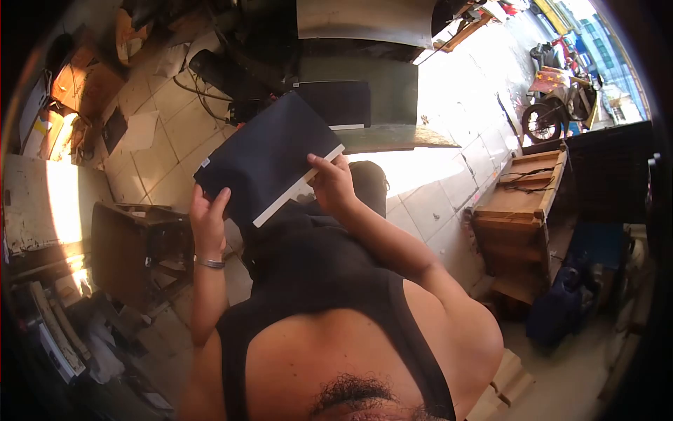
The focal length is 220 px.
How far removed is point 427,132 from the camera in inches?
25.70

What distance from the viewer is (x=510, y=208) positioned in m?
0.861

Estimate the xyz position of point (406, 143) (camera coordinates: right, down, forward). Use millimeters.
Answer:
(212, -188, 562)

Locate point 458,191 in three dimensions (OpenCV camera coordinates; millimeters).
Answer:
(788, -118, 1174)

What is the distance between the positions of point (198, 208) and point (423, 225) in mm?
1118

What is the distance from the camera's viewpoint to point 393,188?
3.646ft

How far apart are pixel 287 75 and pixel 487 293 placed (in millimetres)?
1786

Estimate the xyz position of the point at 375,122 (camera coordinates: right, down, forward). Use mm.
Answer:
(150, -295, 669)

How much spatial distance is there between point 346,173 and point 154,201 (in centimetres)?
109.7

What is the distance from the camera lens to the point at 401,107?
67.0 cm

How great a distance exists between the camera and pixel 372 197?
0.609 metres

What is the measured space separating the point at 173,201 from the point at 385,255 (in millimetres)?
1115

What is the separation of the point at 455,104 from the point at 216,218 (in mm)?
1487

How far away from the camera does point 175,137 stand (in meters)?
0.860

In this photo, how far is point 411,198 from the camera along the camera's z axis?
3.723ft

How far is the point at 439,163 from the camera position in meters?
1.132

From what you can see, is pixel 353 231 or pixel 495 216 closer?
pixel 353 231

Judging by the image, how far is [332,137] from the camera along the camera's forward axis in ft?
1.283

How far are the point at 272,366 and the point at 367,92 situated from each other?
2.319 feet
